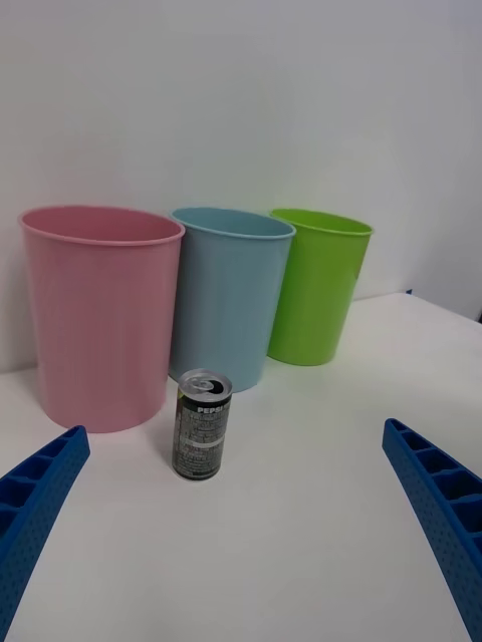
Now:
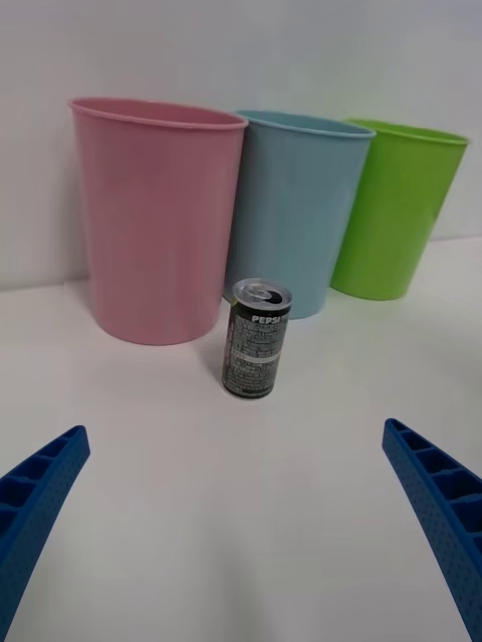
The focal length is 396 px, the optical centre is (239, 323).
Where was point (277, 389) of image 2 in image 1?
[224, 467]
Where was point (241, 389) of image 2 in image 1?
[191, 472]
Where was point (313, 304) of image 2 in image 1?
[253, 377]
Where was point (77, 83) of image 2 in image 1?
[25, 193]
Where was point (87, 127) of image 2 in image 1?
[38, 245]
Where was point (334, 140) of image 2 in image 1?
[260, 242]
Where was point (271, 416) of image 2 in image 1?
[220, 496]
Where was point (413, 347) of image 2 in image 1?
[343, 411]
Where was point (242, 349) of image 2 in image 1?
[190, 436]
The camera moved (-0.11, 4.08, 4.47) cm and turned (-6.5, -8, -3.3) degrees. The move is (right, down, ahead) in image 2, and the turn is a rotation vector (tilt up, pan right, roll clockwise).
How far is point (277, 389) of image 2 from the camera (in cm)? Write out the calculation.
In image 1: (224, 467)
Lens distortion: small
Without the rotation = (224, 467) rotated by (6.5, 8, 3.3) degrees = (272, 419)
Disparity in y = 419 - 389 = 30 px
Pixels from centre = 419 - 323 = 96 px
Depth = (focal length * move down - pixels from centre * move ahead) / disparity = (396 * 4.08 - 96 * 4.47) / 30 = (1615.68 - 429.12) / 30 = 1186.56 / 30 = 39.6 cm
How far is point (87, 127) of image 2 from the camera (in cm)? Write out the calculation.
In image 1: (38, 245)
Lens distortion: small
Without the rotation = (38, 245) rotated by (6.5, 8, 3.3) degrees = (104, 193)
Disparity in y = 193 - 127 = 66 px
Pixels from centre = 193 - 323 = -130 px
Depth = (focal length * move down - pixels from centre * move ahead) / disparity = (396 * 4.08 - (-130) * 4.47) / 66 = (1615.68 - (-581.1)) / 66 = 2196.78 / 66 = 33.3 cm
